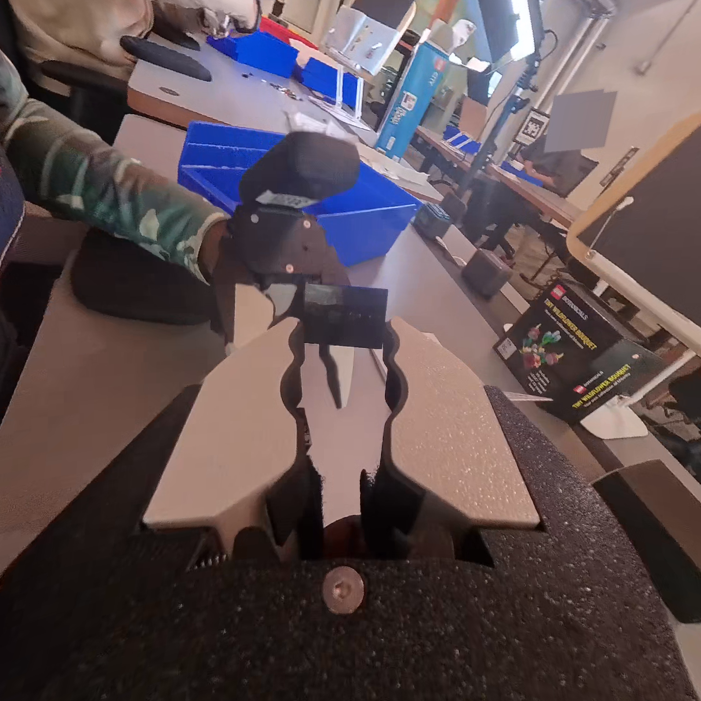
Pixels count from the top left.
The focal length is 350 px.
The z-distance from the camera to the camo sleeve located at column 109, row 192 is 29.3 centimetres.
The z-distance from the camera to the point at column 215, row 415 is 8.4 centimetres.
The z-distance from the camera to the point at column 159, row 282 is 32.6 centimetres.
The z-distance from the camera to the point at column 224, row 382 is 9.5 centimetres.
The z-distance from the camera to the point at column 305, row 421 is 30.0 centimetres.
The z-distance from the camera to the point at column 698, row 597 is 30.1 centimetres.
